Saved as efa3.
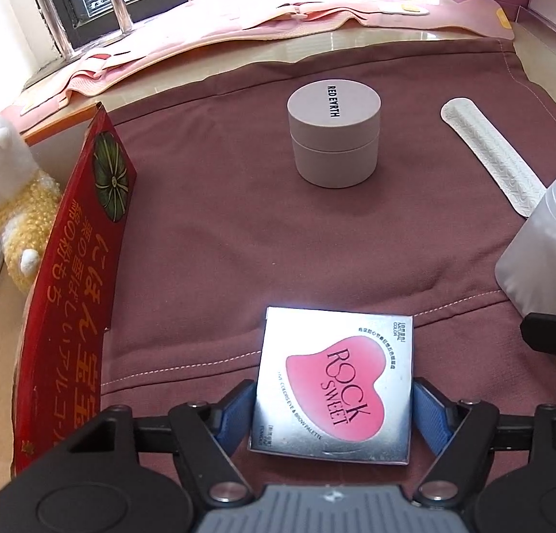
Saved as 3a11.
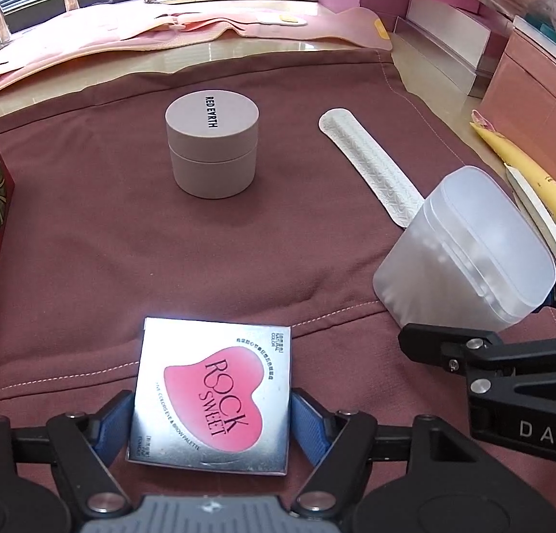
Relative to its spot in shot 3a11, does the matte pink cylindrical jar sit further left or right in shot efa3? right
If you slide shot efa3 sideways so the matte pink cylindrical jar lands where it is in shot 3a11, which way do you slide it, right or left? left
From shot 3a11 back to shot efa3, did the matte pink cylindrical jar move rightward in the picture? yes
